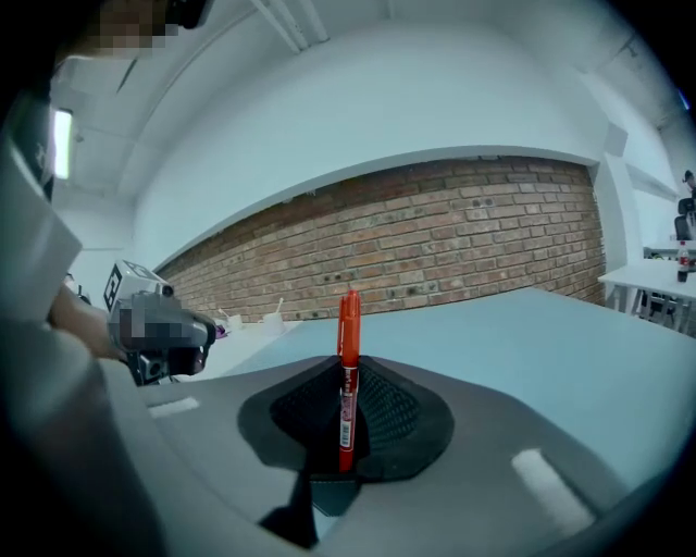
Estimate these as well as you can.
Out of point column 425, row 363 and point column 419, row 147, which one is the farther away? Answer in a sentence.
Point column 419, row 147, it's more distant.
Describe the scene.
A gripper with dark, textured fingers holds a red marker upright above a large pale table. Behind it is a brick wall below a white upper wall, with another gripper-like device at the left. A white table with a bottle on it stands at the far right.
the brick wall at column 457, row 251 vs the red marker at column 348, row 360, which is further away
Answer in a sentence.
I think the brick wall.
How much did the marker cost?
Can't tell from the photo.
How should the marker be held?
Gently but firmly, around the barrel.
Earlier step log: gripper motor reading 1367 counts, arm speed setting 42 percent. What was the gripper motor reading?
1367 counts.
